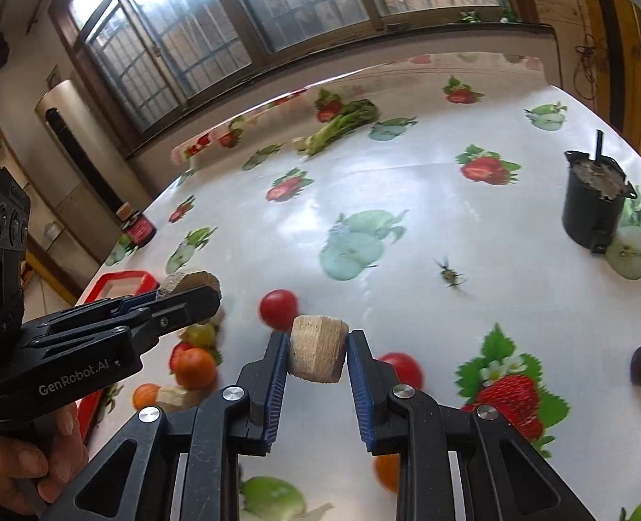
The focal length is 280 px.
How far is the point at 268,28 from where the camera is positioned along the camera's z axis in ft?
3.61

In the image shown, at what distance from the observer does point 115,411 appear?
0.22 m

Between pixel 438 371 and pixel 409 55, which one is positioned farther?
pixel 409 55

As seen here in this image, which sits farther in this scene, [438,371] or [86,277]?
[86,277]

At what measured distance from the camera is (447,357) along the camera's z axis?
0.524ft

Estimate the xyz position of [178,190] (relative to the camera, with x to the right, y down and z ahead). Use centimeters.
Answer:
(-35.6, -17.9, 63.4)

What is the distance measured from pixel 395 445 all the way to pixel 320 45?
1.48m

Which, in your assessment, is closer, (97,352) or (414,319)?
(97,352)

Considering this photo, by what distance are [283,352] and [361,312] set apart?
11.4 cm

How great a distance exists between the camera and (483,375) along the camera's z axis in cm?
14.1

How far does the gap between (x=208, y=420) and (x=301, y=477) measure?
12.0 centimetres

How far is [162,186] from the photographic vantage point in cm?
194.8

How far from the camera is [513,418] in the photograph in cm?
11.5

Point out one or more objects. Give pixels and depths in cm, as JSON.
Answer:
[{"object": "smaller chunk", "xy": [317, 348], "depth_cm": 10.8}]

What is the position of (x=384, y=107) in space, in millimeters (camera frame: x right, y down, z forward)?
(120, -287, 467)

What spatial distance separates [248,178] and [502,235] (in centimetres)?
41.7

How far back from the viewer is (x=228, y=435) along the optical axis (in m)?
0.06

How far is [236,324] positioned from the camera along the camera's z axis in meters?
0.25
